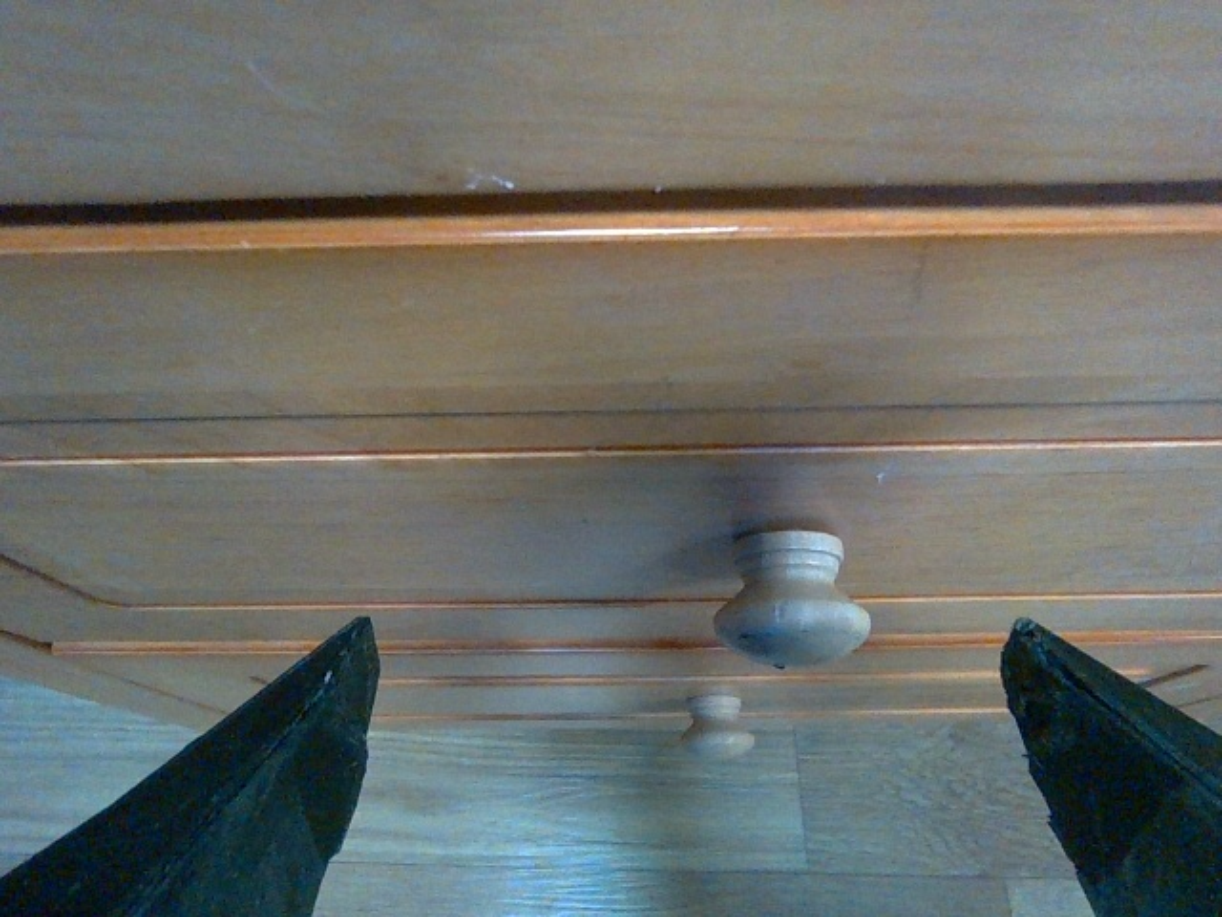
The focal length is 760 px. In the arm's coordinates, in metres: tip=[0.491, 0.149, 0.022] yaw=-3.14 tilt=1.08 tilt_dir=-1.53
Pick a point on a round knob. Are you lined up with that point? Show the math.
Round knob: at (793, 602)
Where the gripper would land if lowered straight down: (663, 858)
Gap right in the image ≈ 0.017 m
Gap up in the image ≈ 0.006 m
Image right, in the arm's axes = (cos(yaw), sin(yaw)) = (cos(-3.14), sin(-3.14)) = (-1.000, -0.002)
Image up, in the arm's axes = (-sin(yaw), cos(yaw)) = (0.002, -1.000)
Move = gap right · image right + gap up · image up = 0.017 · (-1.000, -0.002) + 0.006 · (0.002, -1.000) = (-0.017, -0.006) m
New position = tip + move = (0.491, 0.149) + (-0.017, -0.006) = (0.474, 0.143) m
Distance to move = √((-0.017)² + (-0.006)²) = 0.018 m
Lined up (within 0.02 m)? 0.018 < 0.02, so yes
